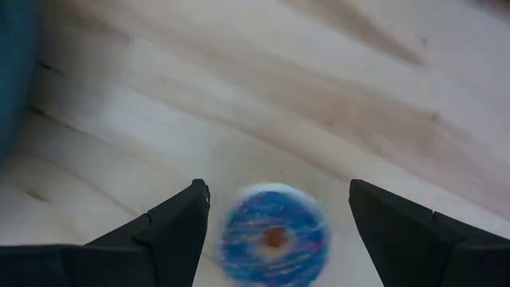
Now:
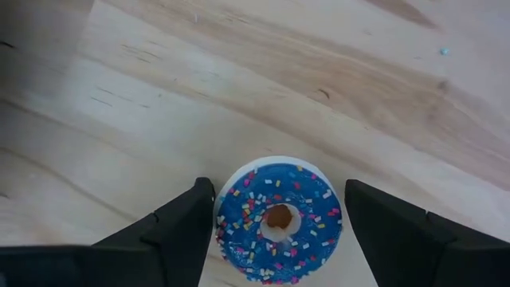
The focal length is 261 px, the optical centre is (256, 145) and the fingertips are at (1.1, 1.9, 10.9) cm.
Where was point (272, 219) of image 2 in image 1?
[269, 240]
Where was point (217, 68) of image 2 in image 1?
[232, 96]
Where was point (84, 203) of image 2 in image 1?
[110, 209]
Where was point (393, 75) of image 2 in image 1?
[389, 107]
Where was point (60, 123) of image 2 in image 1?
[96, 138]
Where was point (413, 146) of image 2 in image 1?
[409, 171]
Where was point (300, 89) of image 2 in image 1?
[306, 117]
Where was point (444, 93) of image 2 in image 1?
[435, 125]
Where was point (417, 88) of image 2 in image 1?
[411, 119]
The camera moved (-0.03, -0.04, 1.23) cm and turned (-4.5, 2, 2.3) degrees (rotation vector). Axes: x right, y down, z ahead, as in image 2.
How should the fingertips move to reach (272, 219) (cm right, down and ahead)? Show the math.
Match in image 1: (269, 240)
Lens distortion: small
Corrected for the turn = (269, 240) rotated by (4.5, -2, -2.3) degrees = (263, 217)
Shift in x = 263 − 272 = -9 px, too small to triangulate
Depth ≈ 9.5 cm
Right of the camera = (x − centre x) × depth ÷ focal length = (272 − 256) × 9.5 ÷ 261 = 0.6 cm
Down from the camera = (y − centre y) × depth ÷ focal length = (219 − 145) × 9.5 ÷ 261 = 2.7 cm
From the fingertips = (right, down, depth) − fingertips = (0.6, 2.7, 9.5) − (1.1, 1.9, 10.9) = (-0.5, 0.8, -1.4) cm
Between the fingers? yes
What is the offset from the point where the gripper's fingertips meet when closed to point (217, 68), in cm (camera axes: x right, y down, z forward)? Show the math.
Match in image 1: (232, 96)
Lens distortion: small
Corrected for the turn = (232, 96) rotated by (4.5, -2, -2.3) degrees = (220, 75)
Shift in y = 75 − 68 = 7 px, too small to triangulate
Depth ≈ 9.8 cm
Right of the camera = (x − centre x) × depth ÷ focal length = (217 − 256) × 9.8 ÷ 261 = -1.5 cm
Down from the camera = (y − centre y) × depth ÷ focal length = (68 − 145) × 9.8 ÷ 261 = -2.9 cm
From the fingertips = (right, down, depth) − fingertips = (-1.5, -2.9, 9.8) − (1.1, 1.9, 10.9) = (-2.6, -4.8, -1.1) cm
Between the fingers? no
